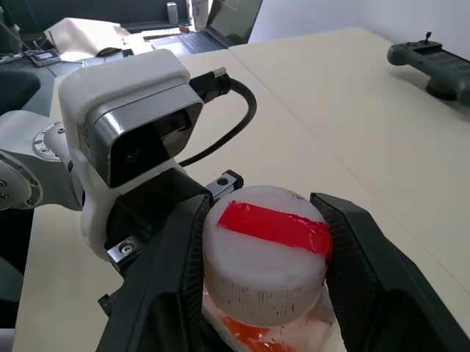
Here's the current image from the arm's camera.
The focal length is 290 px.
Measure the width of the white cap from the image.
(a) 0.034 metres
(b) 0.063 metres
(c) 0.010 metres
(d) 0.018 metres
(a) 0.034 metres
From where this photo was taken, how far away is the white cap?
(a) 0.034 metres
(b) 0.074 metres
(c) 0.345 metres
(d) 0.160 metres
(b) 0.074 metres
